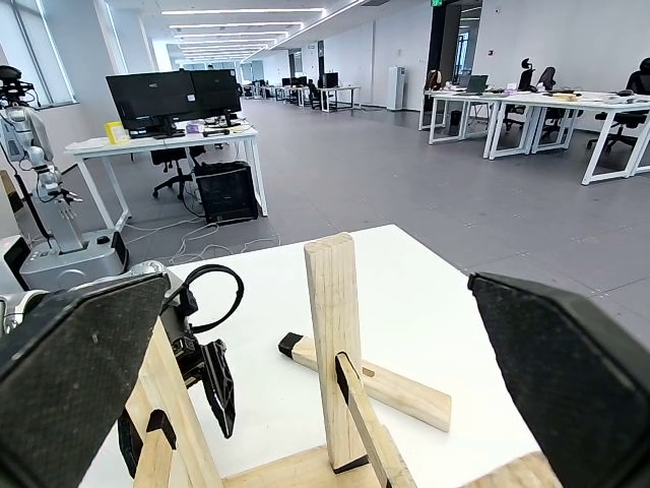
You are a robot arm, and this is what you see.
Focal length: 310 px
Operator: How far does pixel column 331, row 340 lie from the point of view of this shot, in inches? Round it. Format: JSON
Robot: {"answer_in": 8}
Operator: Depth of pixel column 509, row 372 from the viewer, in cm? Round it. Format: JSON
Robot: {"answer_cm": 8}
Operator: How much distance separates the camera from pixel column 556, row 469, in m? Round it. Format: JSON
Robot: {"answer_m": 0.06}
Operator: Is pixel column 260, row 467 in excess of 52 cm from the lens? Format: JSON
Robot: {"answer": false}
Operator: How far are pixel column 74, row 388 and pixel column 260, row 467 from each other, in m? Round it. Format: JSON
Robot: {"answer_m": 0.29}
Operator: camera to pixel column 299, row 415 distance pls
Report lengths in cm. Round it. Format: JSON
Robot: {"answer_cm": 35}
